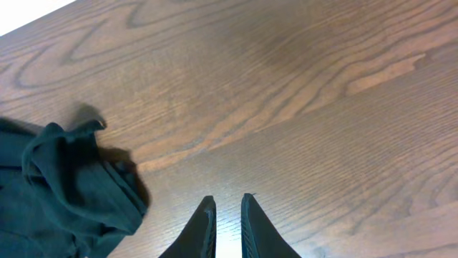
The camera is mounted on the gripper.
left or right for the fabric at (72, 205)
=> left
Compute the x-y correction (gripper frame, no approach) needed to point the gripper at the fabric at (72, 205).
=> 21.3 cm left; 15.7 cm down
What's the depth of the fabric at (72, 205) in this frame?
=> 31.7 cm
